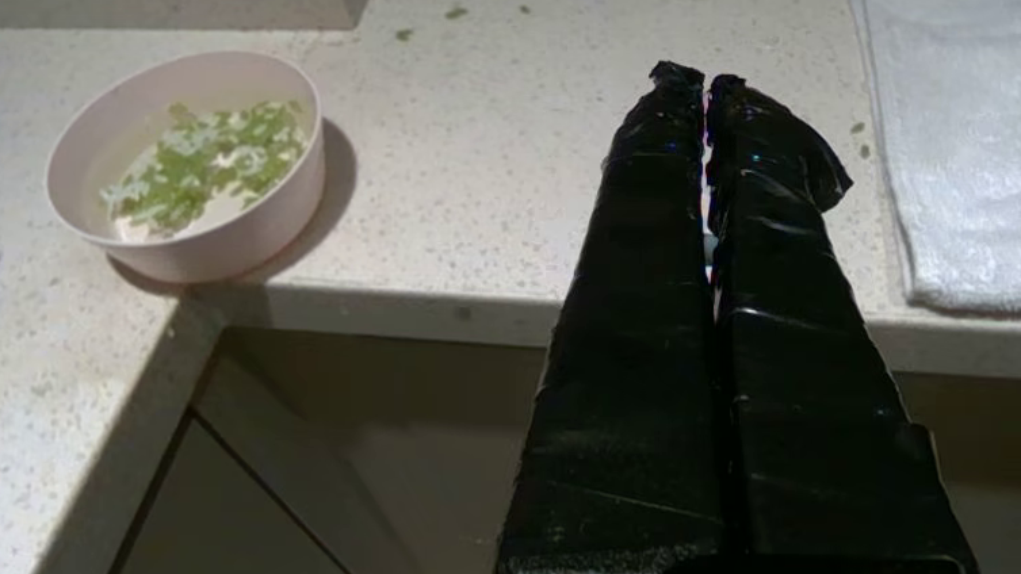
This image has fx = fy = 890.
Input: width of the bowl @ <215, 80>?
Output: 12.1 centimeters.
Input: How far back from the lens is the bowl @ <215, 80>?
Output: 43.2 centimeters.
